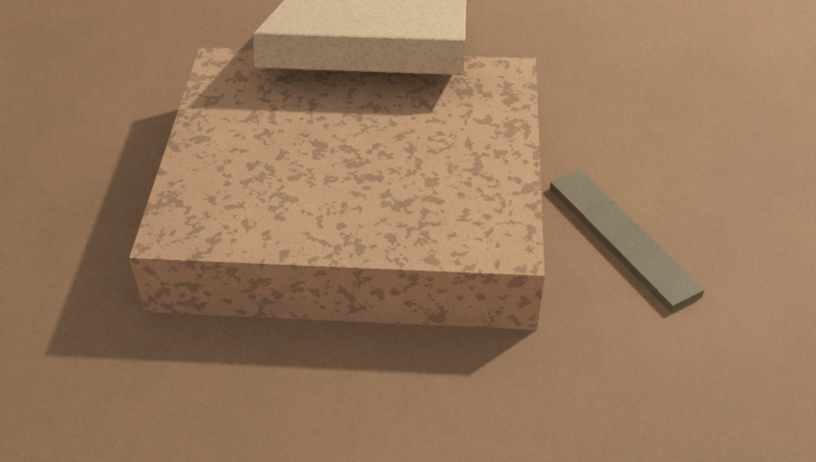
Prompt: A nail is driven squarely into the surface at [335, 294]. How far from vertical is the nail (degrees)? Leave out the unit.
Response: 90

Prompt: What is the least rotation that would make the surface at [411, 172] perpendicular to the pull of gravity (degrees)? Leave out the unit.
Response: 0

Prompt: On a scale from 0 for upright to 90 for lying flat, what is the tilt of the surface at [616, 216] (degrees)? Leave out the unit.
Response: 90

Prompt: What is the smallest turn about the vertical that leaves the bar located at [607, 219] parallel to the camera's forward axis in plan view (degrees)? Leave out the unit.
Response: 30

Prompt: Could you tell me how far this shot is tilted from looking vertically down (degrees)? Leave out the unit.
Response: 44

